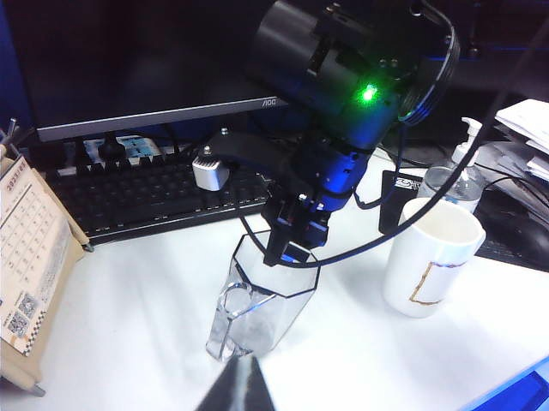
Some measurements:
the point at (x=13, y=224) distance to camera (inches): 14.2
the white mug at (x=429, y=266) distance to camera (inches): 16.0
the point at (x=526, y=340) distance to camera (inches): 17.8
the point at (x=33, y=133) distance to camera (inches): 16.8
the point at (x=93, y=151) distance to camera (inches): 23.5
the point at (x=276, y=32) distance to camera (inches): 10.2
